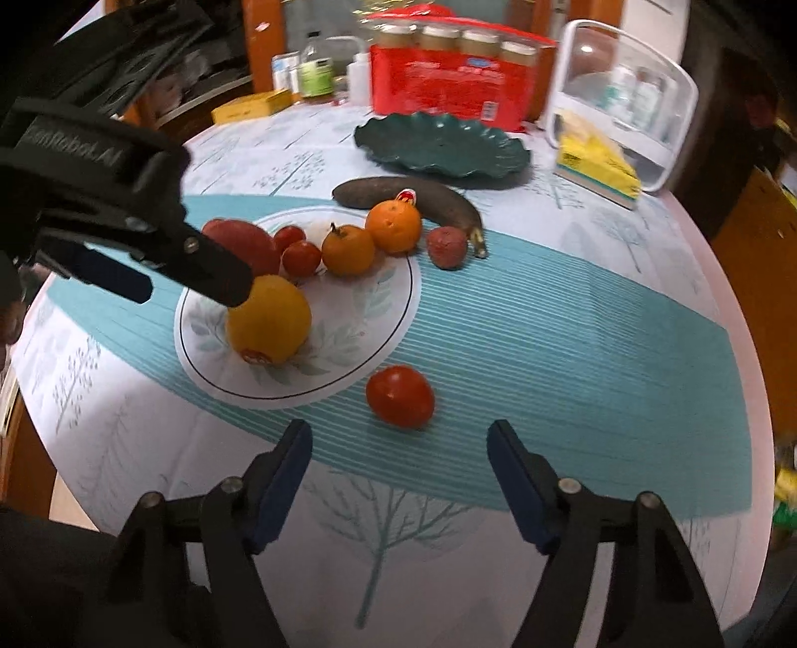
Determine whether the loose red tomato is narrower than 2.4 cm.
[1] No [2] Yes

1

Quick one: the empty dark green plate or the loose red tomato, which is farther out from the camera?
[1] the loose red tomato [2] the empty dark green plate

2

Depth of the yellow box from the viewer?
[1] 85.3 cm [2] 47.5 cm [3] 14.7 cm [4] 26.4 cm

2

